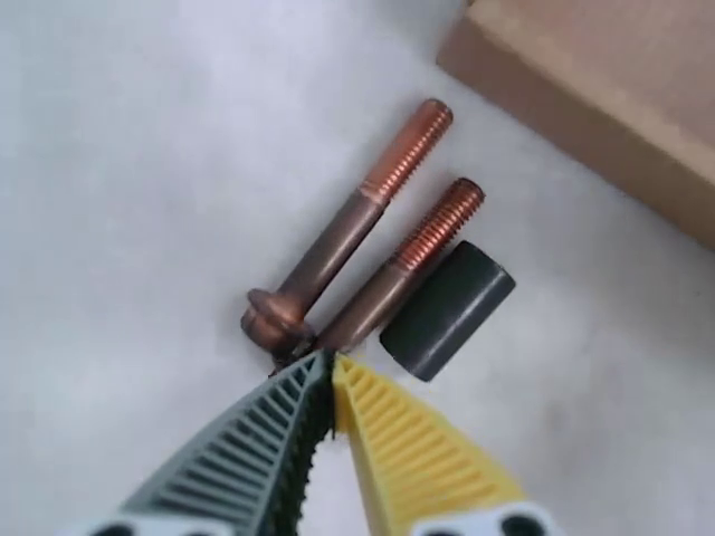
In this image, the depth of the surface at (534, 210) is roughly 0.140 metres.
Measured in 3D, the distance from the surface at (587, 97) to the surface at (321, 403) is 0.085 metres.
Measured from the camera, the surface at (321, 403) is 0.117 metres away.
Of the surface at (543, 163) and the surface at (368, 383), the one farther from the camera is the surface at (543, 163).
